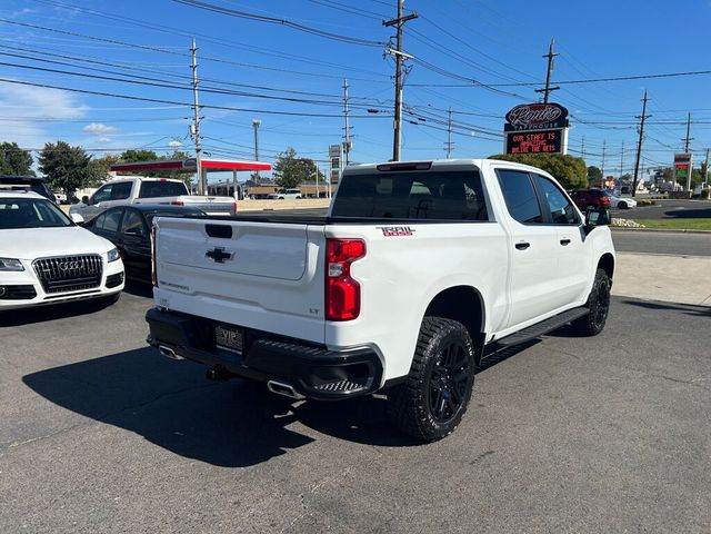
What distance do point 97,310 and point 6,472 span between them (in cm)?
479

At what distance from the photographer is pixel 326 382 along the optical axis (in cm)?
313

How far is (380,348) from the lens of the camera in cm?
327

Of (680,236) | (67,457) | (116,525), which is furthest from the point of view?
(680,236)

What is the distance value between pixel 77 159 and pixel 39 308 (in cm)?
6251

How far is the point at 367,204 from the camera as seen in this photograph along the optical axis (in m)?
5.26

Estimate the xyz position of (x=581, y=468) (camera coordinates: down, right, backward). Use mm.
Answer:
(1267, 1421, -3504)

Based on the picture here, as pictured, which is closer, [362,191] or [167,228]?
[167,228]

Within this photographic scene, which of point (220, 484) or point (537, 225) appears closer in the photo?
point (220, 484)

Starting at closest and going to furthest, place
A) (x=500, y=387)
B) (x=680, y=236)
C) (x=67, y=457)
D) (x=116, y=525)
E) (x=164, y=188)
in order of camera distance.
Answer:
(x=116, y=525)
(x=67, y=457)
(x=500, y=387)
(x=164, y=188)
(x=680, y=236)

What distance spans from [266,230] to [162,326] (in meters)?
1.21

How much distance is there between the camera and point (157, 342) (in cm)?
413

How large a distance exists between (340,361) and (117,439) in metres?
1.89

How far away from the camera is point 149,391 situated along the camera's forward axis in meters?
4.81

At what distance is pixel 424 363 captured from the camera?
3.58m

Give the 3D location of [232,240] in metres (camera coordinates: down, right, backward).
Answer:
(-0.17, -0.79, -3.59)

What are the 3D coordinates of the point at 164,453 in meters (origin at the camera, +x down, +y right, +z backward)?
(1.23, -1.26, -3.68)

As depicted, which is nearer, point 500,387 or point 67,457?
point 67,457

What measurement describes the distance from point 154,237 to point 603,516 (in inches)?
138

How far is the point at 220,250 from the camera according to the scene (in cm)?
366

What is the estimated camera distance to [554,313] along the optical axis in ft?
18.4

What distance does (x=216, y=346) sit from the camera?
151 inches

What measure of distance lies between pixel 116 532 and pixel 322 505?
1064mm
